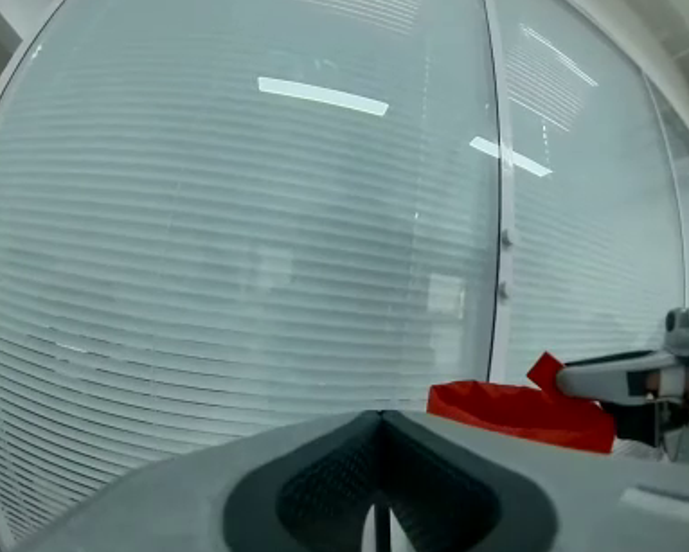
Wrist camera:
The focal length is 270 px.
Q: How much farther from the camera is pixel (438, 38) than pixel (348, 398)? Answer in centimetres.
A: Something like 8.4 centimetres.
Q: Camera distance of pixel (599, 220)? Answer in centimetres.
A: Around 50.1 centimetres.
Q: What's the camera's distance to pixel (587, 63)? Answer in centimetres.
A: 57.4 centimetres or so.
